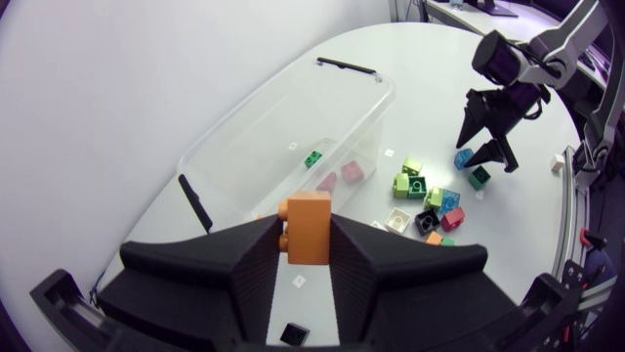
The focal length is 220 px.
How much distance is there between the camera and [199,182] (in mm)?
298

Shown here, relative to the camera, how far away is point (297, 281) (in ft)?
1.027

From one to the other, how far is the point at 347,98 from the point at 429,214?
0.754ft

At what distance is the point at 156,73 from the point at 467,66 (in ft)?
2.811

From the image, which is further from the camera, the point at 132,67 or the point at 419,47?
the point at 419,47

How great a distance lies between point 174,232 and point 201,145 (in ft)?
0.918

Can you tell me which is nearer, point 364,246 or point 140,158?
point 364,246

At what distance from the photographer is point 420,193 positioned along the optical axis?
0.316 metres

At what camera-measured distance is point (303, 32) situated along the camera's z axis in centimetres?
72.3

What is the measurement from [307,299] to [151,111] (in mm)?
539

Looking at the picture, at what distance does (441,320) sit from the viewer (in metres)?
0.029

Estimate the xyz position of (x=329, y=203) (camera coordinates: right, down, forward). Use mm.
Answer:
(12, 20, 99)

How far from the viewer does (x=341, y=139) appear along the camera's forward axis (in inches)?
9.08

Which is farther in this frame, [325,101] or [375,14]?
[375,14]

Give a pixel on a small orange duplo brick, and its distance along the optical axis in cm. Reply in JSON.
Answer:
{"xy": [308, 227], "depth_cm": 9.9}

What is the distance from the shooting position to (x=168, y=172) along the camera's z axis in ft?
1.813

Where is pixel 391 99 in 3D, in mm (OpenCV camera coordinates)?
(108, -74, 251)

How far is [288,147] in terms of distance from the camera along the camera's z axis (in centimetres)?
42.2
